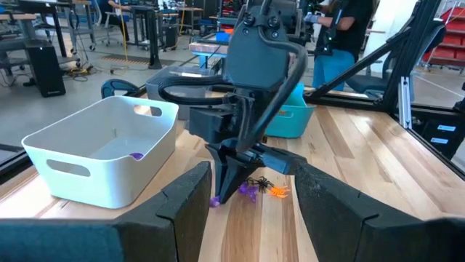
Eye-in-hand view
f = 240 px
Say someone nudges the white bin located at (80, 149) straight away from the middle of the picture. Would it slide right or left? left
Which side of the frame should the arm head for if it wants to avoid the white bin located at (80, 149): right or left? right
